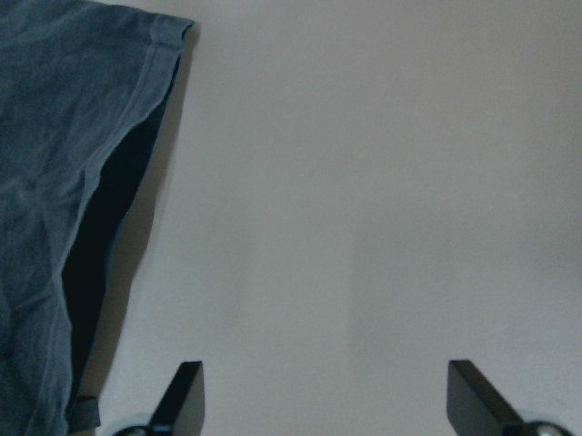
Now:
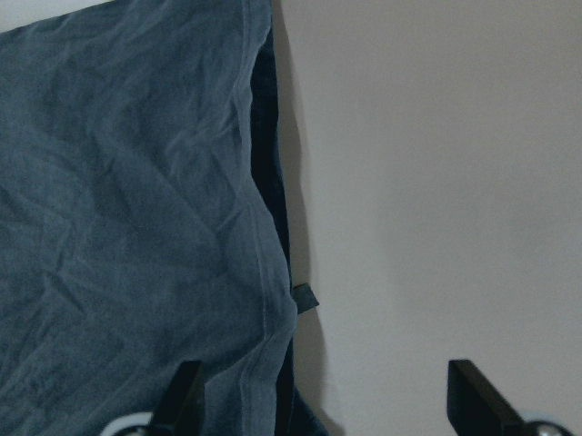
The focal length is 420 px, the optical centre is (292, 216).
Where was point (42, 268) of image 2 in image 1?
out of view
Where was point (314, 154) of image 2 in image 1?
[161, 258]
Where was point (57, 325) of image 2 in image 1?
out of view
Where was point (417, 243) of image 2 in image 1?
[223, 407]
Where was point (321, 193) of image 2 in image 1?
[149, 308]
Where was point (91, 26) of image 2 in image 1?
out of view
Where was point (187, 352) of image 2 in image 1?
out of view
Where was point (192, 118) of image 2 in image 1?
[37, 167]
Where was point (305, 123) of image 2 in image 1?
[167, 218]
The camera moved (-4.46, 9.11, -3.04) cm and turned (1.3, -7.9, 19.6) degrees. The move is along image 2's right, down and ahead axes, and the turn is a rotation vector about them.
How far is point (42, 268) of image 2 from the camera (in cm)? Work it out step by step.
In image 1: out of view, so can't triangulate
Depth ≈ 30.5 cm
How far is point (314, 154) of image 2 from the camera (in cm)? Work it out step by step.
In image 1: (161, 258)
Lens distortion: small
Corrected for the turn = (161, 258) rotated by (-1.3, 7.9, -19.6) degrees = (243, 297)
Shift in y = 297 - 154 = 143 px
Pixels from centre = 297 - 216 = 81 px
Depth = (focal length · move down - pixels from centre · move ahead) / shift = (420 · 9.11 - 81 · (-3.04)) / 143 = (3826.2 - (-246.24)) / 143 = 4072.44 / 143 = 28.5 cm
